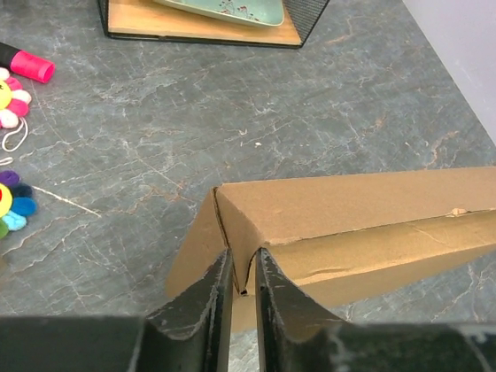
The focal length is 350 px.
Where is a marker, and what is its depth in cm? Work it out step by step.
Position in the image: (19, 61)
Opposite edges: (0, 66), (8, 45)
Size in pixels = √((8 - 0)² + (66 - 45)²) = 22 px
Actual size ≈ 2.3 cm
Distance from the camera = focal length × actual size / size in pixels = 350 × 2.3 / 22 = 36.6 cm
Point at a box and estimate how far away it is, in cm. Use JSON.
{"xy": [358, 251], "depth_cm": 19.3}
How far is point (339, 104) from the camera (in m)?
0.533
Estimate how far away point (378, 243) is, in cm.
20.1
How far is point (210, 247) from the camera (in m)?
0.197
